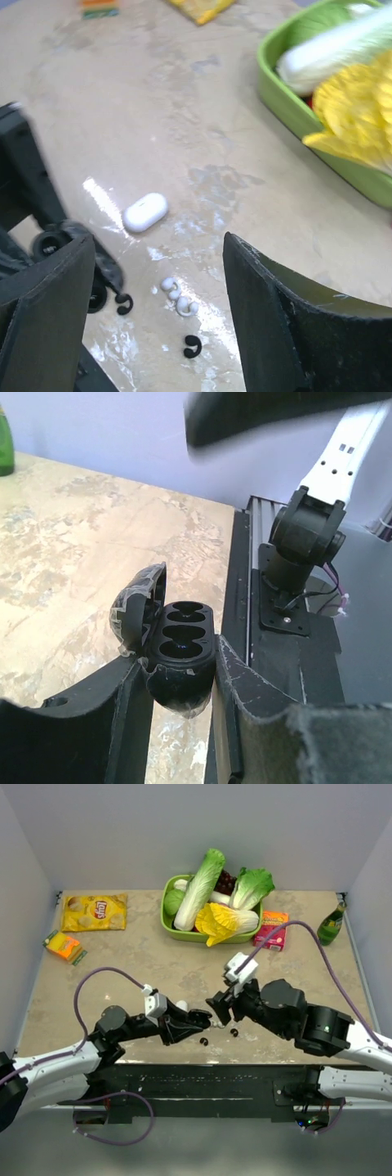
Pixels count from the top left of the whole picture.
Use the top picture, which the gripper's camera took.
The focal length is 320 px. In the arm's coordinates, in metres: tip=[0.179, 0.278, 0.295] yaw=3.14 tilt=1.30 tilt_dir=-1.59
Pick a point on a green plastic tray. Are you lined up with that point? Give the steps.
Green plastic tray: pixel (278, 90)
Going straight down, the gripper lands at: (149, 308)
Offset right in the picture ~ 0.184 m
Offset up in the picture ~ 0.295 m
Picture right, in the arm's axes = (cos(yaw), sin(yaw)) = (cos(3.14), sin(3.14)) = (-1.000, 0.002)
Picture up, in the arm's axes = (-sin(yaw), cos(yaw)) = (-0.002, -1.000)
Move = offset right * picture right + offset up * picture up = 0.184 * (-1.000, 0.002) + 0.295 * (-0.002, -1.000) = (-0.185, -0.295) m
New position = tip + move = (0.179, 0.278) + (-0.185, -0.295) = (-0.006, -0.017) m
Length of the move = sqrt((-0.185)**2 + (-0.295)**2) = 0.348 m
Lined up (within 0.02 m)? 0.348 >= 0.02, so no
